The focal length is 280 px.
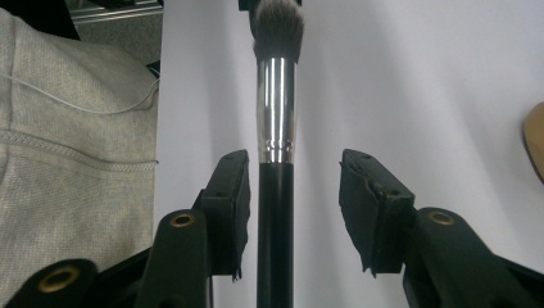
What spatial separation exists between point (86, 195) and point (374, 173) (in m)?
0.230

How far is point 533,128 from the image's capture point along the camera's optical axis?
0.200m

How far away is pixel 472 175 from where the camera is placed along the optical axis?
20.5 cm

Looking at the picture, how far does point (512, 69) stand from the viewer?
237 millimetres

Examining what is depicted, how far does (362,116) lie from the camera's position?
228 mm

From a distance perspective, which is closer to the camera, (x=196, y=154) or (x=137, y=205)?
(x=196, y=154)

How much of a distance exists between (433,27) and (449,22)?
0.056 feet

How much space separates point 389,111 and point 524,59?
13.0 centimetres

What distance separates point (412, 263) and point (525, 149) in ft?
0.711

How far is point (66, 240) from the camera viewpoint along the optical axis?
0.645 ft

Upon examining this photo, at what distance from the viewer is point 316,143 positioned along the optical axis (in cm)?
22.2

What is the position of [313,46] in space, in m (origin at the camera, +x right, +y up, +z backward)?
(0.039, 0.099, -0.257)

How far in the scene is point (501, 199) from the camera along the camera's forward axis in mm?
198

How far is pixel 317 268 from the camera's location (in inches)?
7.40

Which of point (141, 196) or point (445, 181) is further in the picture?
point (141, 196)

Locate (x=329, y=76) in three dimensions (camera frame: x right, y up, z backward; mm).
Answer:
(50, 68, -244)

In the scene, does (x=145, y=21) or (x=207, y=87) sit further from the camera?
(x=145, y=21)

